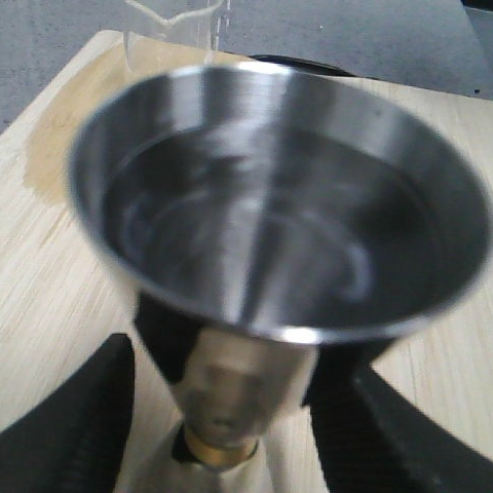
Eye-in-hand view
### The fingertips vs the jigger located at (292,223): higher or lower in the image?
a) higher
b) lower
b) lower

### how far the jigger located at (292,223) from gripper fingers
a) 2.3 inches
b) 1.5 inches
b) 1.5 inches

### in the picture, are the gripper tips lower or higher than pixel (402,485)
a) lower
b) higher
b) higher

